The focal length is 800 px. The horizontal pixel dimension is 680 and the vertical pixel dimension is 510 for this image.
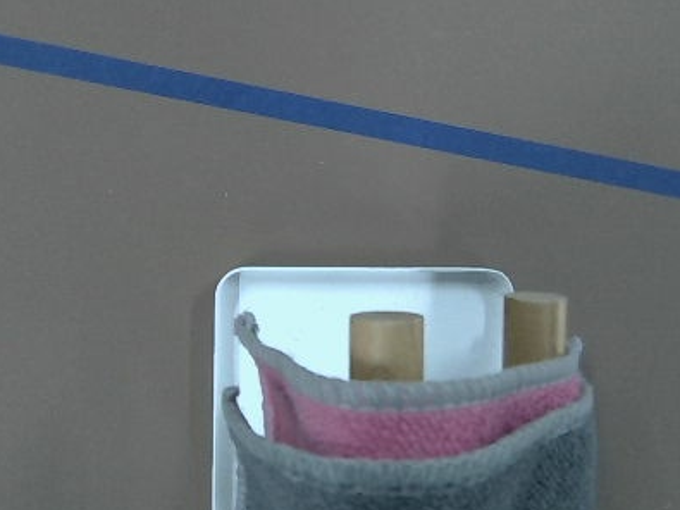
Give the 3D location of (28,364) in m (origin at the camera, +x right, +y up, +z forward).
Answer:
(-0.107, -0.038, 0.275)

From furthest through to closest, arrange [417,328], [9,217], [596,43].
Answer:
[596,43] → [9,217] → [417,328]

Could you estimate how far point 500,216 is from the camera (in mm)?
293

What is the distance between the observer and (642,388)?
0.304m

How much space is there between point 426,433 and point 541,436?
0.093 feet

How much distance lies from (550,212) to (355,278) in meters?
0.076

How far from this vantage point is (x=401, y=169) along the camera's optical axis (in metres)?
0.287

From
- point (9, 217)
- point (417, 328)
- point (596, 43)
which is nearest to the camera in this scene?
point (417, 328)

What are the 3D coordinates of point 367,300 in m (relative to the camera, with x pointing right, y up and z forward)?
(0.010, -0.016, 0.287)

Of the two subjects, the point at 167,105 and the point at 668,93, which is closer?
the point at 167,105

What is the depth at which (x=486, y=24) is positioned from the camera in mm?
288

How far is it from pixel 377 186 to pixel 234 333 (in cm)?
7.2

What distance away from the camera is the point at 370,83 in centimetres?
28.4

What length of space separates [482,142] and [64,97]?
0.148 meters

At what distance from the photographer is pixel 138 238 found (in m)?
0.277

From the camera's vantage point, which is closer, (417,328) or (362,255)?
(417,328)

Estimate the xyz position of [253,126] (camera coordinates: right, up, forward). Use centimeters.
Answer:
(-3.0, 4.5, 28.0)

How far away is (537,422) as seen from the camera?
15.8cm

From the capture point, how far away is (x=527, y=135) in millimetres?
292

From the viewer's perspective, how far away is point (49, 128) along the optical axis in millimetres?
271

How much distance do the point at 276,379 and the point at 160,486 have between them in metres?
0.153

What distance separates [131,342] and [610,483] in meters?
0.184

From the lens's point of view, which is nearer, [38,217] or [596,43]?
[38,217]
